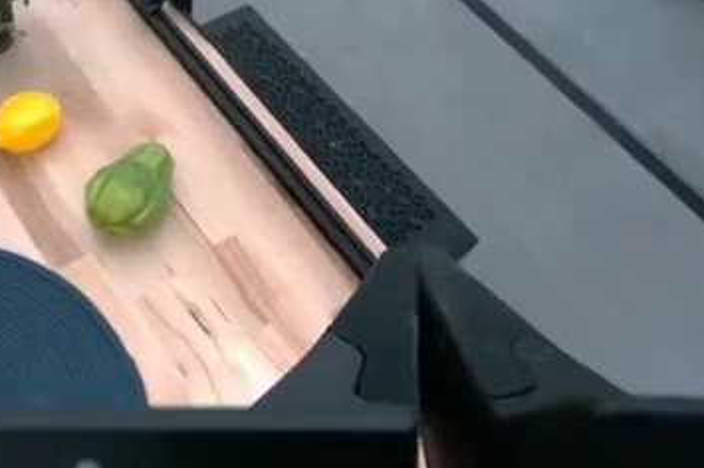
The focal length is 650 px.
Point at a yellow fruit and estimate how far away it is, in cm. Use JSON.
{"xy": [24, 121], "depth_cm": 60.5}
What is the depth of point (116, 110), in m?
0.683
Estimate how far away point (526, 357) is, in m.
0.068
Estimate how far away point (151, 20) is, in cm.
75.0
